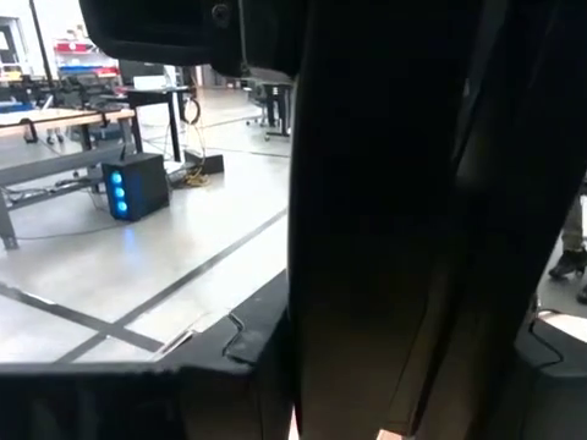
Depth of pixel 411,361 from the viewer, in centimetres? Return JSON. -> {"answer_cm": 7.0}
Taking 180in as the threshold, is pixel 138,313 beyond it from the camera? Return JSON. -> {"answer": false}
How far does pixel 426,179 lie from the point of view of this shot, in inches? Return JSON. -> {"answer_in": 2.2}
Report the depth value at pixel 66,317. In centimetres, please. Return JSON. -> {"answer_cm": 230.7}
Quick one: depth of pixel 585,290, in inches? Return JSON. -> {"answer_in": 80.5}
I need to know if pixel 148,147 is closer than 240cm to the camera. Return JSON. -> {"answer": false}
